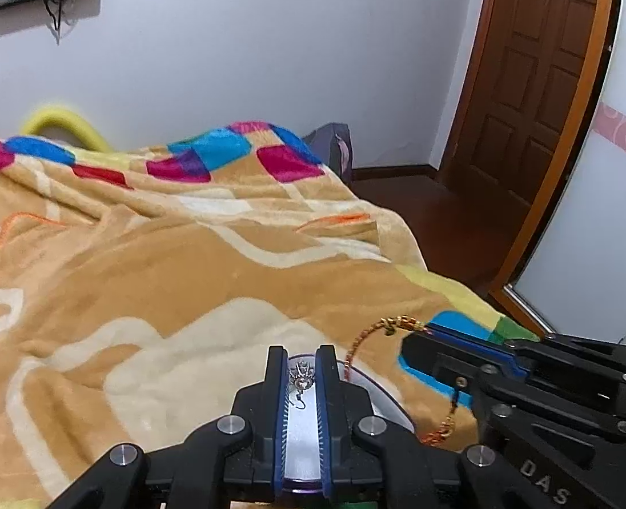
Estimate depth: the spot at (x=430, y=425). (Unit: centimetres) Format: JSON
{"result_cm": 21.5}

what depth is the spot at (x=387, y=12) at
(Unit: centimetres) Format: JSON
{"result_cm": 134.2}

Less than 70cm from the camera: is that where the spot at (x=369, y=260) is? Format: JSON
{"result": true}

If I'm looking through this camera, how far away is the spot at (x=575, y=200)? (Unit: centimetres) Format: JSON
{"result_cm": 88.8}

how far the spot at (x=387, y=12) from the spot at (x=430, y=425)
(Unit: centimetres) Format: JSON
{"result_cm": 171.2}

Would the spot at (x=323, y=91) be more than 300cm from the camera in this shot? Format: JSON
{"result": false}

